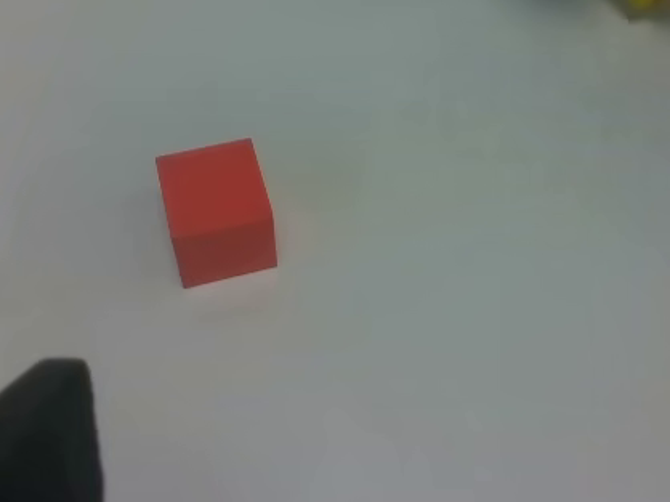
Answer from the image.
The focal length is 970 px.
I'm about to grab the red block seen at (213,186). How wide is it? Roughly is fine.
Around 4 cm, I'd say.

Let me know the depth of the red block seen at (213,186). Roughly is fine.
It's roughly 39 cm from the lens.

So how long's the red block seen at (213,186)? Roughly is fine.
Around 5 cm long.

